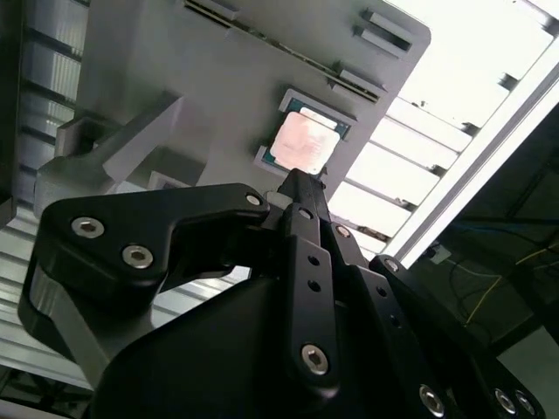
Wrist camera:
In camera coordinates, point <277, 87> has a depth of 25.3 centimeters.
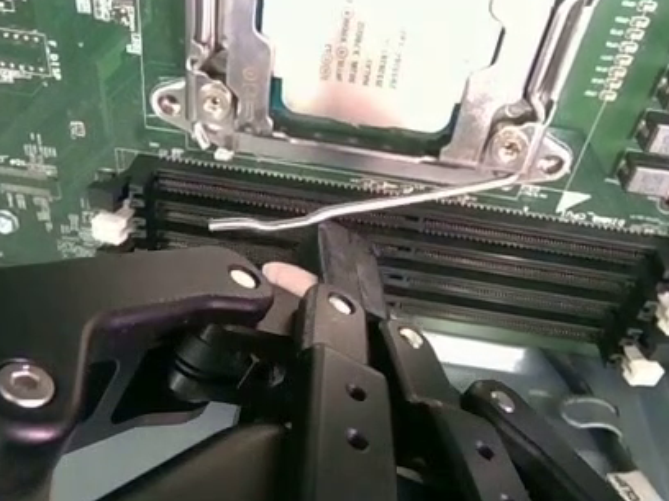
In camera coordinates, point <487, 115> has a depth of 15.2 centimeters.
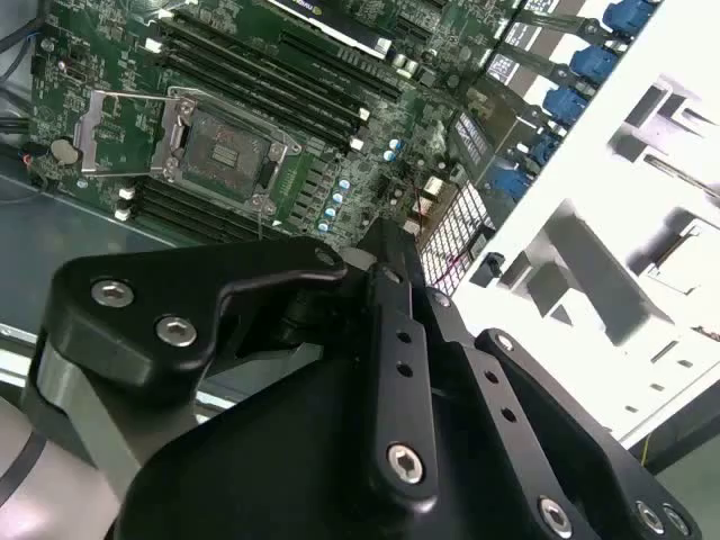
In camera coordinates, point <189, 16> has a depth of 29.0 centimeters.
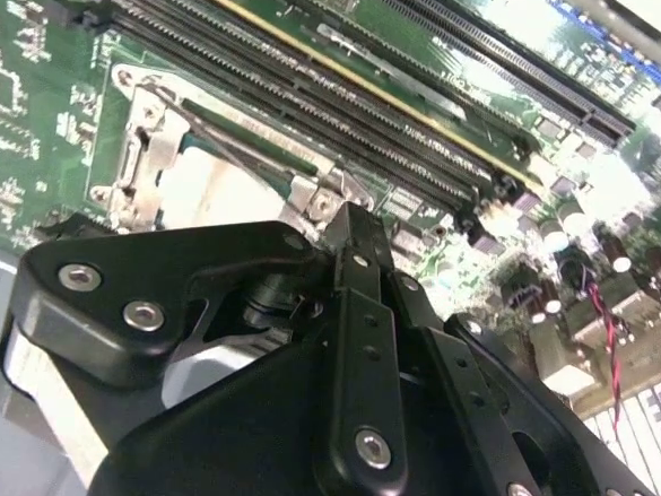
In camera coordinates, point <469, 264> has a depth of 18.6 centimeters.
